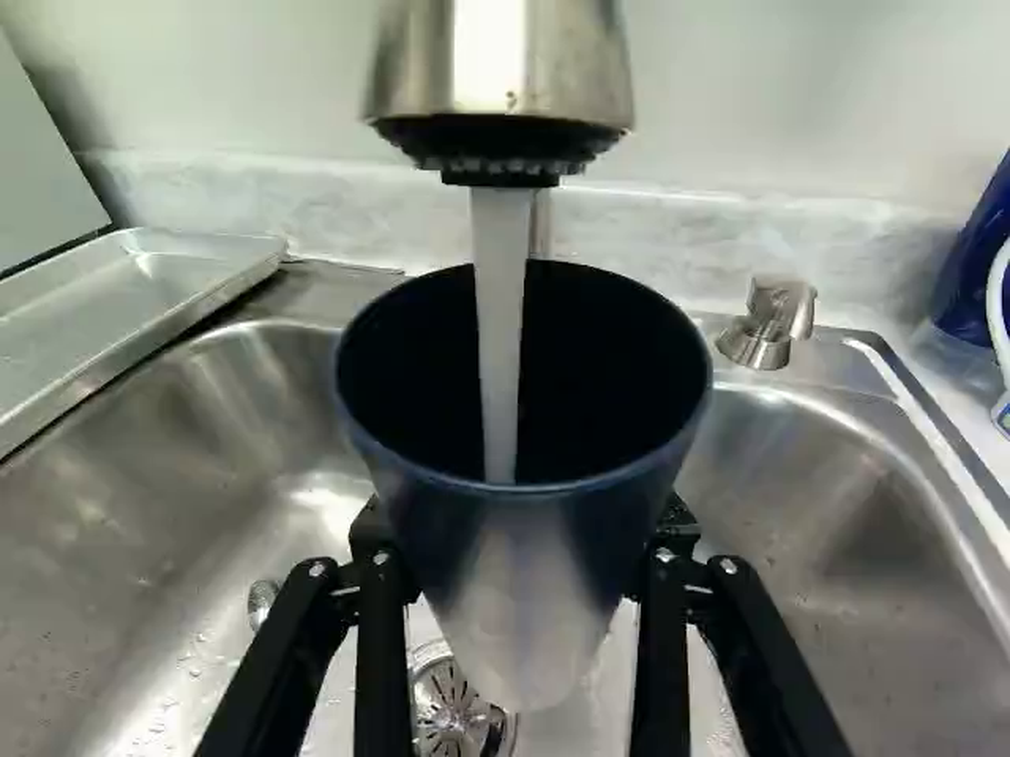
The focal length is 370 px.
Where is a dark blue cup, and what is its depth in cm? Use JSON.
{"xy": [513, 552], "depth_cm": 6.9}
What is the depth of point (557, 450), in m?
0.151
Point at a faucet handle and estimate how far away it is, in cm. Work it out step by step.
Location: (770, 324)
Edge pixels: (744, 367), (796, 280)
Apparent span = sqrt((796 - 744)**2 + (367 - 280)**2) = 101 px
Physical span ~ 6.4 cm
Depth = focal length * physical span / apparent span = 370 * 6.4 / 101 = 23.4 cm
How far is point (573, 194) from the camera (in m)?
0.316
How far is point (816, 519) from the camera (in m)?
0.239
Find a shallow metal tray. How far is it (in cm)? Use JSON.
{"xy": [207, 268], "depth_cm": 36.1}
